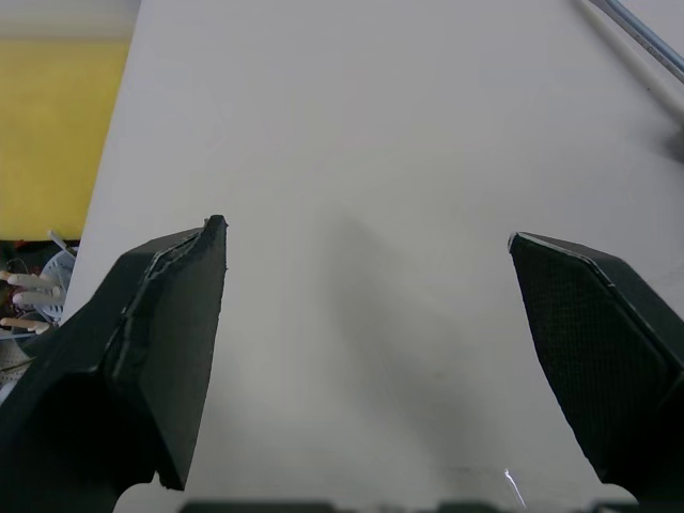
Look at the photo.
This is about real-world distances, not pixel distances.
For the log: distance between point (151,275) and point (361,254)?
Answer:
8.9 cm
Need depth of point (609,28) from the camera.
Answer:
18.8 cm
Find the distance between point (361,254) and the camera.
Answer:
14.6 cm
I'd like the distance from the camera to point (142,273).
Answer:
6.6 cm
Tell me: point (384,375) or point (205,298), which is nearer the camera?
Answer:
point (205,298)
Tell me the distance from the viewpoint to point (151,275).
Answer:
6.5 cm
Estimate depth: point (140,249).
Answer:
7.4 cm
